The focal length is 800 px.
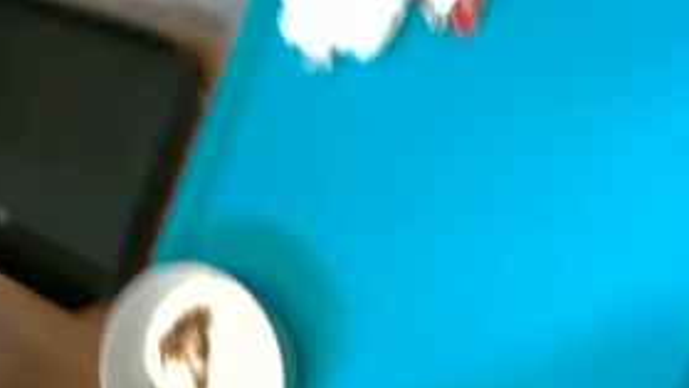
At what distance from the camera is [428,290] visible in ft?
1.462

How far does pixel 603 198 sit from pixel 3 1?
17.36 inches

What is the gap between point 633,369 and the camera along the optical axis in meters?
0.408

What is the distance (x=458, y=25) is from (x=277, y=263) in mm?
170

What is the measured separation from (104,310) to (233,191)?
12.3 centimetres

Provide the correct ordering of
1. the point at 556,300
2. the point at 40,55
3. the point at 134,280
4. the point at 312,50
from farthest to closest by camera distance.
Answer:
the point at 40,55 > the point at 134,280 > the point at 312,50 > the point at 556,300

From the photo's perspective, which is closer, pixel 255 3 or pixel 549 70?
pixel 549 70

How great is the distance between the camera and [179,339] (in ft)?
1.573

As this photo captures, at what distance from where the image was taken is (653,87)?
0.415 metres

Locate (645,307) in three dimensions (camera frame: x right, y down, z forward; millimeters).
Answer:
(142, 54, 408)

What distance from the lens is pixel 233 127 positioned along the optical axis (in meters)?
0.497

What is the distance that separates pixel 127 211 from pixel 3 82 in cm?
15.5

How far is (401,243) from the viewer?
453mm

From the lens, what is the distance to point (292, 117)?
485 millimetres

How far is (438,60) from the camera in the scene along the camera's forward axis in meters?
0.455

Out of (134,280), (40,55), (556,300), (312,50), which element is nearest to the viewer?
(556,300)

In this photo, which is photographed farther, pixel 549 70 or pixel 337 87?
pixel 337 87

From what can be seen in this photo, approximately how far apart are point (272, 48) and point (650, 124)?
216mm

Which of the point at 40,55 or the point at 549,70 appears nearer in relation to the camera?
the point at 549,70

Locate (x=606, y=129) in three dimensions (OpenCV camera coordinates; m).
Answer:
(0.129, -0.033, 0.421)

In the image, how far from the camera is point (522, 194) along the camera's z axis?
1.418 feet

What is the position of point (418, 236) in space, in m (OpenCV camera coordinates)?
(0.039, 0.023, 0.450)

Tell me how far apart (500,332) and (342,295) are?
0.088 m
